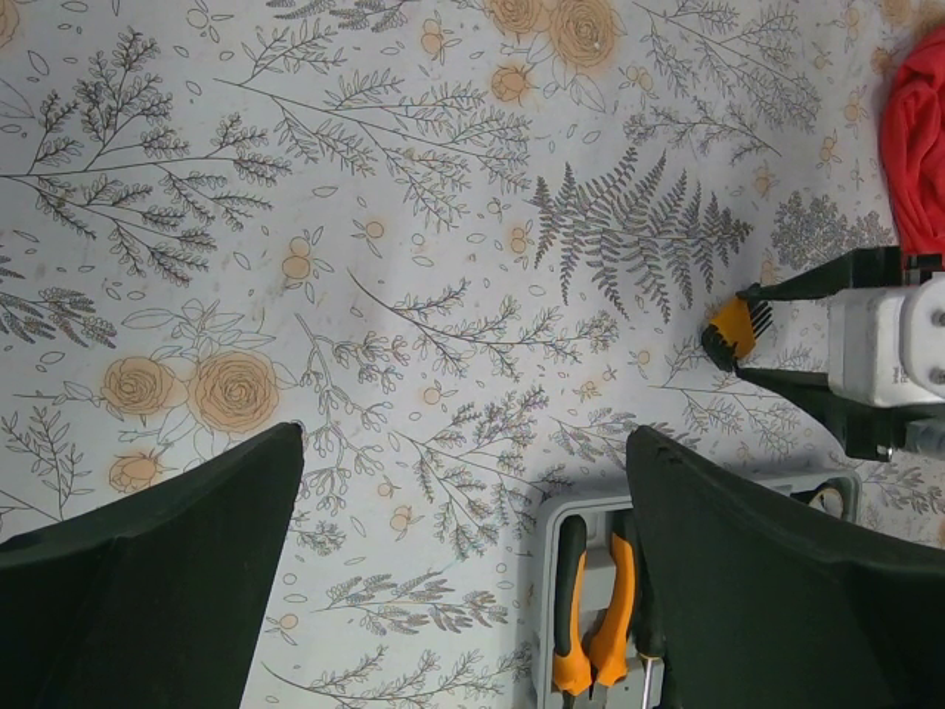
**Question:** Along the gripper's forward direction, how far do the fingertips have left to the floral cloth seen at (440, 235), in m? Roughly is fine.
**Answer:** The floral cloth seen at (440, 235) is 0.16 meters ahead.

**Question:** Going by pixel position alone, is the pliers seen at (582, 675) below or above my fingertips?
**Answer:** In the picture, the pliers seen at (582, 675) is below the fingertips.

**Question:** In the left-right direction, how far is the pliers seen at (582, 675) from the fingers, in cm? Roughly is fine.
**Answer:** 7 centimeters right, more or less.

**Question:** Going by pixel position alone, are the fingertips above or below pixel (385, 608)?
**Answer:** In the photo, the fingertips are above pixel (385, 608).

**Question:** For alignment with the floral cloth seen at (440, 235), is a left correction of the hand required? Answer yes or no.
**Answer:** yes

